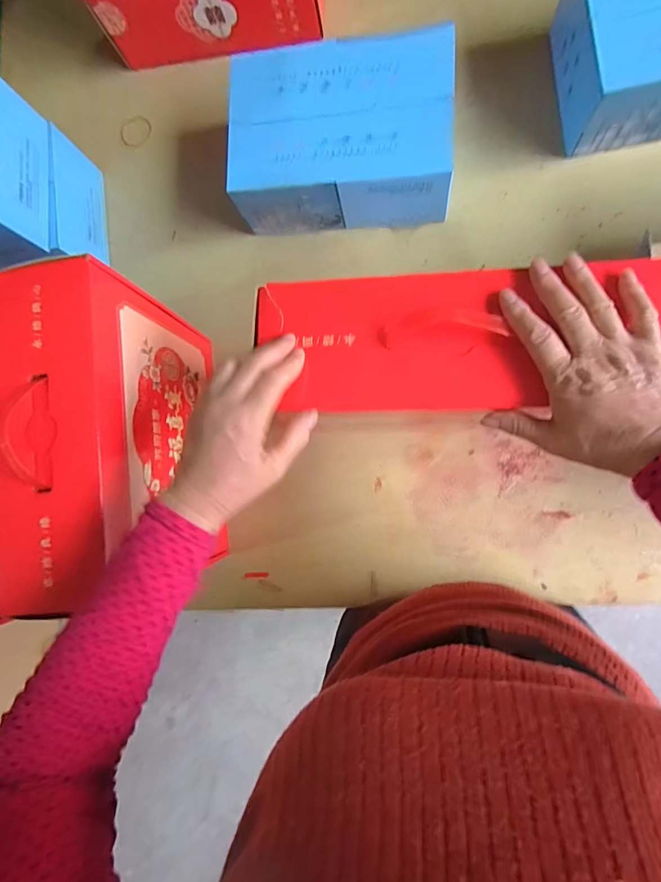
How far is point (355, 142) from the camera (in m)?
0.56
